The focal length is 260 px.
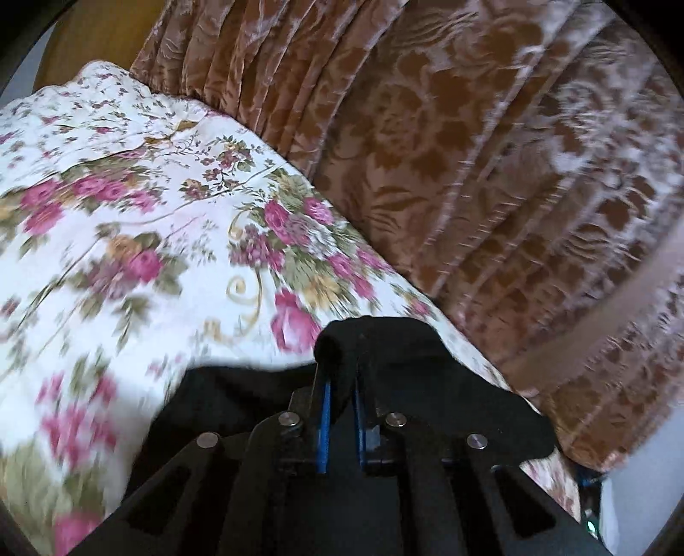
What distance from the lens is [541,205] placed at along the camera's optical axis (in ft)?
0.953

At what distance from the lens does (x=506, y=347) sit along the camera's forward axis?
0.457 metres

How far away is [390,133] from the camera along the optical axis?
0.307 m

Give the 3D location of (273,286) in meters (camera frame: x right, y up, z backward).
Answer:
(-0.061, 0.011, -0.239)

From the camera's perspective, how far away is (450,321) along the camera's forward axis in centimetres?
49.5

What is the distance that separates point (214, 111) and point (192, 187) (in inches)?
7.94

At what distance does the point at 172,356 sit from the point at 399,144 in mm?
356

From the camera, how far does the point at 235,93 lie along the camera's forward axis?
0.954ft

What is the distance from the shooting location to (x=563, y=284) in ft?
1.113

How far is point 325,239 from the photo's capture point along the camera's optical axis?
34.2 centimetres

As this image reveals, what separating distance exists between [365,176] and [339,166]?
46 millimetres

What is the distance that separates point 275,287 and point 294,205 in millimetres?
155

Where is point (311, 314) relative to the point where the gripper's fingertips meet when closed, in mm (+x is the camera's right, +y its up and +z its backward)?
(-27, 19, -117)

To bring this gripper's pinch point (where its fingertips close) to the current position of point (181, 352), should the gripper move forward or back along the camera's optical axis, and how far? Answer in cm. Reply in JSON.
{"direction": "forward", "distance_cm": 2.1}

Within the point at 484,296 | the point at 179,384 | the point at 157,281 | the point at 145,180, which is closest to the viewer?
the point at 179,384

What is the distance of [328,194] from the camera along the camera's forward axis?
410 millimetres

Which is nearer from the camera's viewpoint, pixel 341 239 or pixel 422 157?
pixel 422 157

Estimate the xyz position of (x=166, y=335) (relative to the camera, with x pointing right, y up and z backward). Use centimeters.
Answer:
(-11.9, -2.5, -15.1)

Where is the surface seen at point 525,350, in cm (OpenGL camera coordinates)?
(41.0, -11.5, -46.7)

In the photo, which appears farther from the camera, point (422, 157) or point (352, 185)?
point (352, 185)

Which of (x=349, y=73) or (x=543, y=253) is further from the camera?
(x=543, y=253)

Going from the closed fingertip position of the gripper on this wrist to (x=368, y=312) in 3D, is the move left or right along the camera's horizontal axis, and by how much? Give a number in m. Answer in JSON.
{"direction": "right", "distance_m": 0.034}

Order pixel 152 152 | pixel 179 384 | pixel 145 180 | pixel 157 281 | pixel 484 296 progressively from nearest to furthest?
1. pixel 179 384
2. pixel 157 281
3. pixel 145 180
4. pixel 152 152
5. pixel 484 296

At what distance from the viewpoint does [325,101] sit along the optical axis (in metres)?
0.293

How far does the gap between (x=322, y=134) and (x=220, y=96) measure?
0.618 feet

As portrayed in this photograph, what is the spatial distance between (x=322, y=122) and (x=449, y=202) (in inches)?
8.56

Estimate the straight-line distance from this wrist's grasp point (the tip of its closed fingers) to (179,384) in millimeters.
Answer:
104
